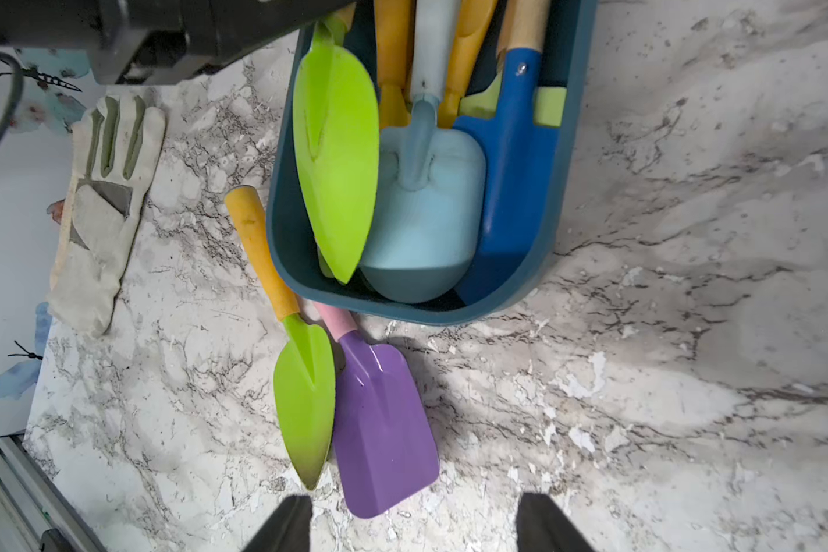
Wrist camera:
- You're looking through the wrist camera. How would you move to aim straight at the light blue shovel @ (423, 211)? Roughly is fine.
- right: 1 centimeter, up: 3 centimeters
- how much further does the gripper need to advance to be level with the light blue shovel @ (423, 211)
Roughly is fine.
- 14 centimeters
